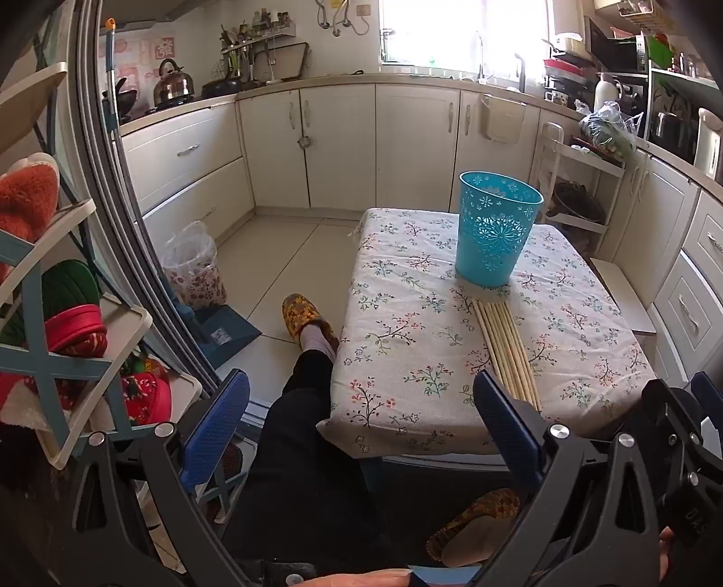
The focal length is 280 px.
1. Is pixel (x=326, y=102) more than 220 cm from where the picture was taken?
no
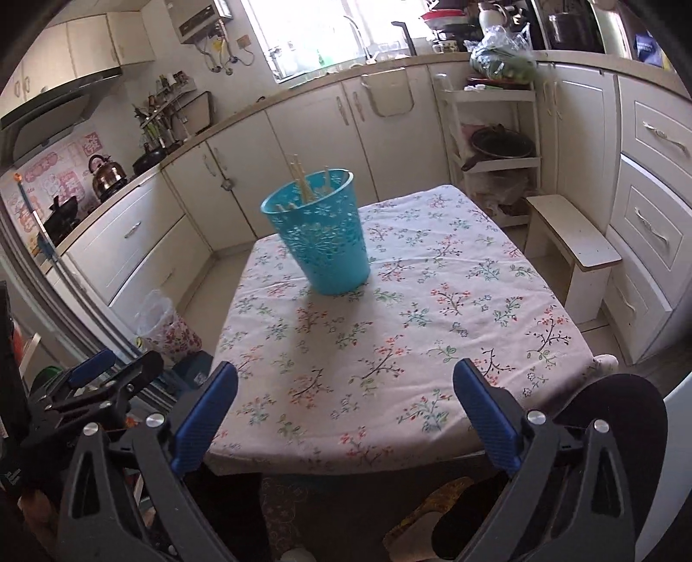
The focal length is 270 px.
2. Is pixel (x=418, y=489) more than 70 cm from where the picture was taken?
no
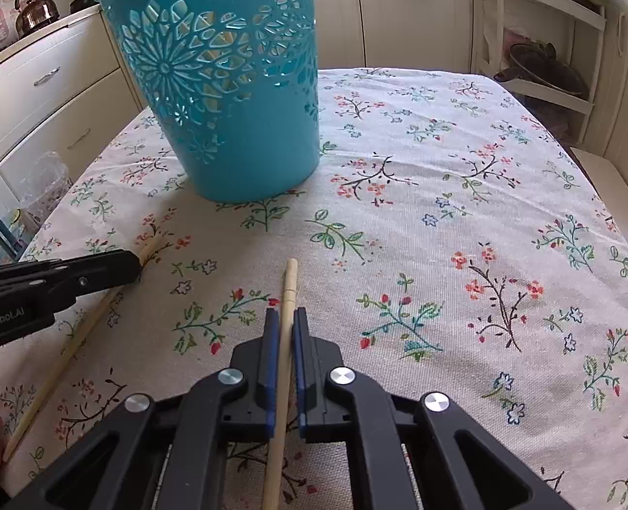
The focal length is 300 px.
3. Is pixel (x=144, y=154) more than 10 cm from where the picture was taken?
yes
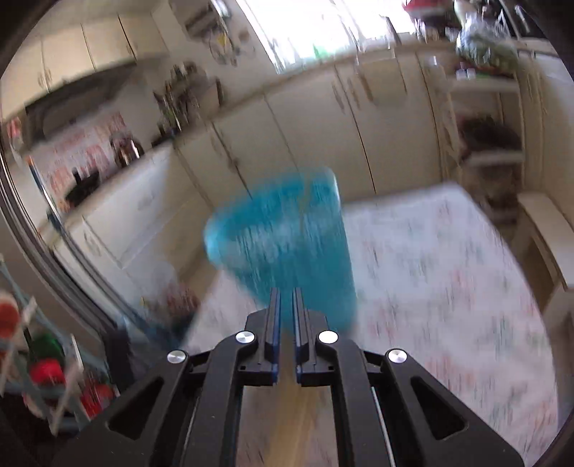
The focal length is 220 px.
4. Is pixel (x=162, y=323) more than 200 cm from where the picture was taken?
no
